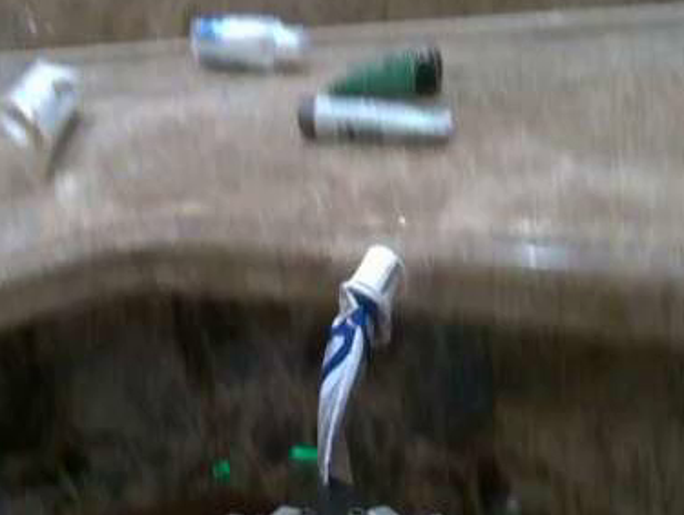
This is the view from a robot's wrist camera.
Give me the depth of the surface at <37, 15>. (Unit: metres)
Depth: 0.791 m.
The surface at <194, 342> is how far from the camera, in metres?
The camera is 0.427 m from the surface at <194, 342>.
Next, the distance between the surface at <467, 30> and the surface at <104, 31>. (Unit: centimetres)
That's roughly 46.7 cm.
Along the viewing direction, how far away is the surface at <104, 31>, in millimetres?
It's about 766 mm away.
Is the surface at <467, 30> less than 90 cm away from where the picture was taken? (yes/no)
Yes.
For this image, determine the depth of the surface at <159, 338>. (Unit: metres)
0.427 m from the camera.
